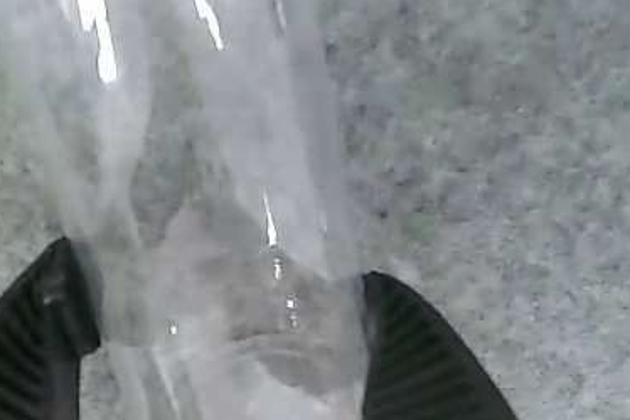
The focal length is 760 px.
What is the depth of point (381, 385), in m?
0.102
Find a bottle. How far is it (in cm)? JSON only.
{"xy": [159, 39], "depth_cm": 11.0}
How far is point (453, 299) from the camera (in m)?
0.141
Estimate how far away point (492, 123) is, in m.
0.127
